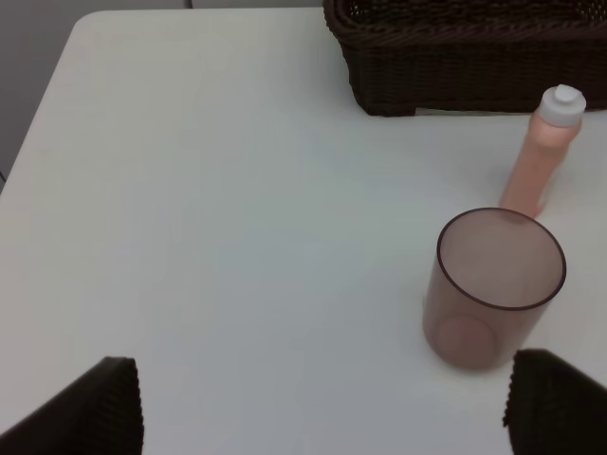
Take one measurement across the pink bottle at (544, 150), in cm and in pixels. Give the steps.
Physical size: about 3.0 cm
Edges: (524, 141), (563, 159)
Apparent size = sqrt((563 - 524)^2 + (159 - 141)^2) = 43 px
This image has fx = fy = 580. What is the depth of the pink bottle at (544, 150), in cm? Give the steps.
Depth = focal length * physical size / apparent size = 580 * 3.0 / 43 = 40.5 cm
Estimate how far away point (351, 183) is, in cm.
49.6
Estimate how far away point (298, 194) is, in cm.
49.0
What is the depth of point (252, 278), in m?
0.436
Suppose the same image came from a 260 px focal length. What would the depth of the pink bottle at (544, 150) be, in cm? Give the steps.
Depth = focal length * physical size / apparent size = 260 * 3.0 / 43 = 18.1 cm
